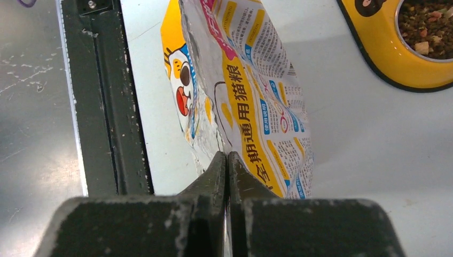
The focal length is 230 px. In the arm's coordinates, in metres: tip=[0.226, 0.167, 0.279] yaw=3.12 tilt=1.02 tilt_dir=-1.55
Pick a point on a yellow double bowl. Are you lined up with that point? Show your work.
Yellow double bowl: pixel (417, 73)
Going straight down, the gripper lands at: (240, 158)
Gap right in the image ≈ 0.300 m
Gap up in the image ≈ 0.137 m
Image right, in the arm's axes = (cos(yaw), sin(yaw)) = (cos(3.12), sin(3.12)) = (-1.000, 0.022)
Image up, in the arm's axes = (-sin(yaw), cos(yaw)) = (-0.022, -1.000)
Move = gap right * image right + gap up * image up = 0.300 * (-1.000, 0.022) + 0.137 * (-0.022, -1.000) = (-0.303, -0.130) m
New position = tip + move = (0.226, 0.167) + (-0.303, -0.130) = (-0.077, 0.037) m
Distance to move = sqrt((-0.303)^2 + (-0.130)^2) = 0.330 m
Lined up (within 0.02 m)? 0.330 >= 0.02, so no
